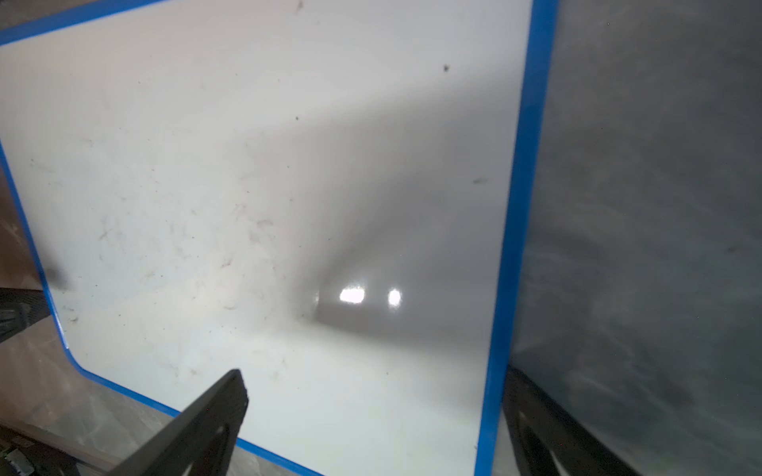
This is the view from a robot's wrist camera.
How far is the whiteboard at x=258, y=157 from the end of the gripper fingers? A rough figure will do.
It measures 0.09 m.
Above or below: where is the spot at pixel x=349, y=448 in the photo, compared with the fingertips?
In the photo, the spot at pixel x=349, y=448 is below the fingertips.
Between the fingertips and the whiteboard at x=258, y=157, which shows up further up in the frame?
The whiteboard at x=258, y=157 is further up in the frame.
